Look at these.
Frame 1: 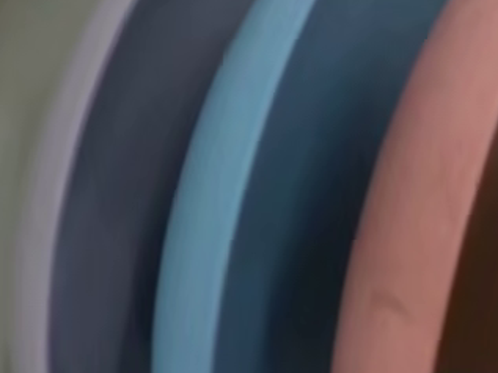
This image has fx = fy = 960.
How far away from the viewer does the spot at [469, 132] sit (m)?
Approx. 0.142 meters.
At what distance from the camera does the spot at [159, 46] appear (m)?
Approx. 0.211 meters.
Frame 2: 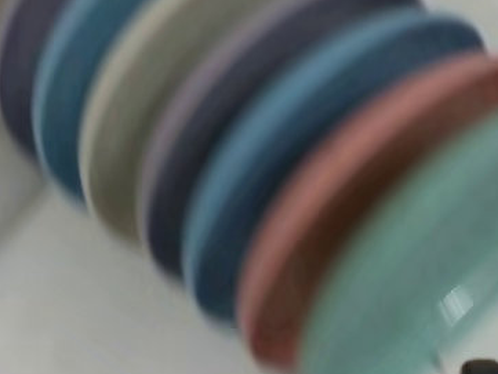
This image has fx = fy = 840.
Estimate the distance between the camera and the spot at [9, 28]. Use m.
Approx. 0.410 meters.
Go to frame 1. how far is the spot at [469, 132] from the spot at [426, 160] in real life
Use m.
Approx. 0.008 meters.
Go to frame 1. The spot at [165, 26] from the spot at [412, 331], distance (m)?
Approx. 0.099 meters.
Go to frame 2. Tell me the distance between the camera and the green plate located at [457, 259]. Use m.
Approx. 0.441 meters.
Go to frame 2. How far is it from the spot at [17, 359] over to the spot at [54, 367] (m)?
Approx. 0.027 meters.
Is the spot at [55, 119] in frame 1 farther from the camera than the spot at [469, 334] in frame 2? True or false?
False.
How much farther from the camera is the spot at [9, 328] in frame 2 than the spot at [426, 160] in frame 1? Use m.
0.428 meters.
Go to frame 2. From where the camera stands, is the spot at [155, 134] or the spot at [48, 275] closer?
The spot at [155, 134].
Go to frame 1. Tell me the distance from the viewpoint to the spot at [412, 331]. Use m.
Approx. 0.141 meters.
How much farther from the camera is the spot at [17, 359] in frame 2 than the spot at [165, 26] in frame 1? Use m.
0.355 meters.
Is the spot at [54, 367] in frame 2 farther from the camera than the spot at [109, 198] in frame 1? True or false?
True.
